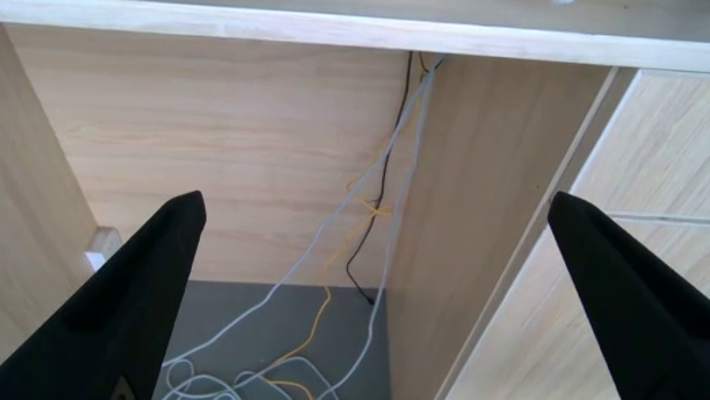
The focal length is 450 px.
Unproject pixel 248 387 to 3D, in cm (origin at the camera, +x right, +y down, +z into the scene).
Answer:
(-26.7, 47.4, 113.0)

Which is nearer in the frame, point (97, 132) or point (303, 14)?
point (303, 14)

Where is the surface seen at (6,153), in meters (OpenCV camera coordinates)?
(-0.640, -0.086, 0.837)

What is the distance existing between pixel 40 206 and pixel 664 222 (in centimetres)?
106.3

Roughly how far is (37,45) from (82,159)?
0.267m

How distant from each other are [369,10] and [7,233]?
89.4 centimetres

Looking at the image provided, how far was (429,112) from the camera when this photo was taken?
867 mm

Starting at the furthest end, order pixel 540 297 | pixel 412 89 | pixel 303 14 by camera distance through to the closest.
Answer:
pixel 412 89 → pixel 540 297 → pixel 303 14

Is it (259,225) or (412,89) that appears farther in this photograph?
(259,225)

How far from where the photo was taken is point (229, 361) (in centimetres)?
117.0

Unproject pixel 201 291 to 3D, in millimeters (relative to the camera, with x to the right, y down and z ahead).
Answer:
(-438, 267, 1303)

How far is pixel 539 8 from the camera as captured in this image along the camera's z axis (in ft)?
0.937

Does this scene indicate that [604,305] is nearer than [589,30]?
Yes

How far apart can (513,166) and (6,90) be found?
89.1cm

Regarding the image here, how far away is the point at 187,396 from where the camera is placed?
111.2 centimetres

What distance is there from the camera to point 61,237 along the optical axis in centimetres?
101.4

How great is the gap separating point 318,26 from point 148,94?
2.550 feet

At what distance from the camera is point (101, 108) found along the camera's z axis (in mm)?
938

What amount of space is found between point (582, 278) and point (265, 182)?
994 millimetres

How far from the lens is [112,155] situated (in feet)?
3.351

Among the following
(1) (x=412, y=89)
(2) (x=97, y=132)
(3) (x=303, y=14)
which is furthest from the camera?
(2) (x=97, y=132)

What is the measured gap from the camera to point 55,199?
3.222ft

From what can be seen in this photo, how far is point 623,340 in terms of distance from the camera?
0.096 m
